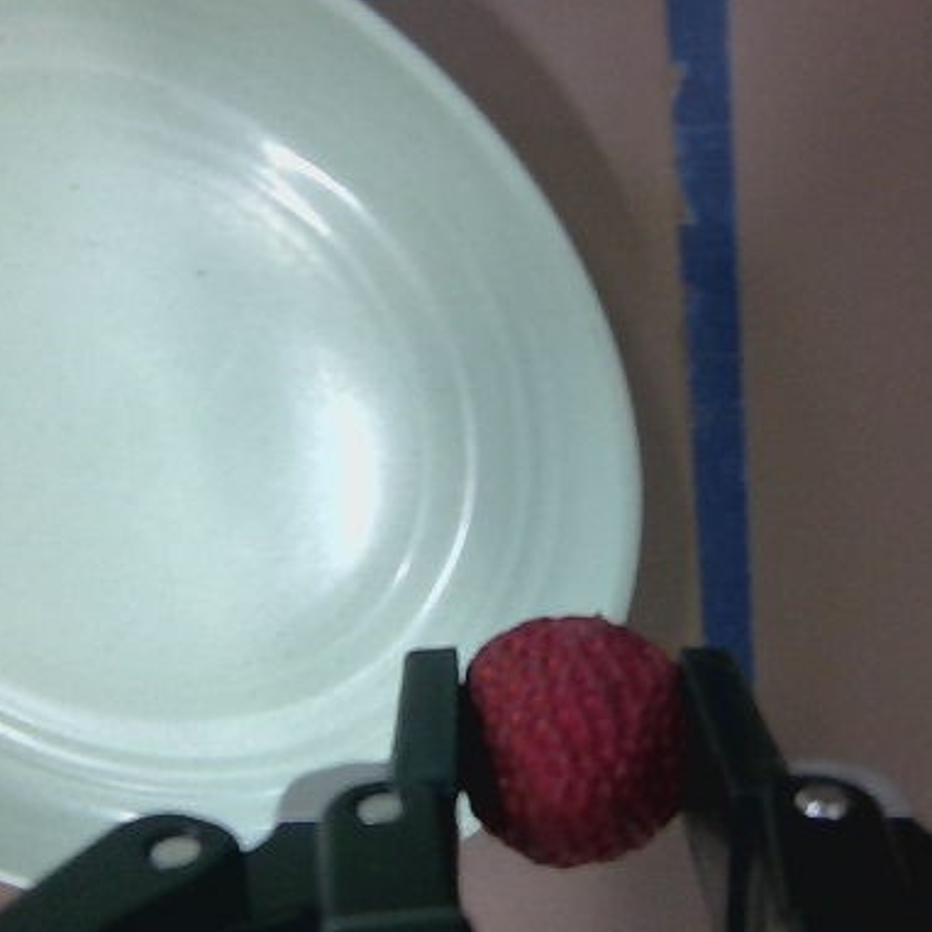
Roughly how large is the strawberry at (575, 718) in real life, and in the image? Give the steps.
True size ≈ 3.1 cm
Edge pixels: (575, 618), (575, 864)
Size in the image = 864 - 618 = 246 px
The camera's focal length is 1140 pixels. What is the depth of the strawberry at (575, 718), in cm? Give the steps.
Depth = focal length * true size / size in the image = 1140 * 3.1 / 246 = 14.4 cm
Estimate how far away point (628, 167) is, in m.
0.192
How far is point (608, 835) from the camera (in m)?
0.141
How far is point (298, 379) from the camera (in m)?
0.211
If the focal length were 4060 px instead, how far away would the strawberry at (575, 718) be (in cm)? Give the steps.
Depth = focal length * true size / size in the image = 4060 * 3.1 / 246 = 51.2 cm
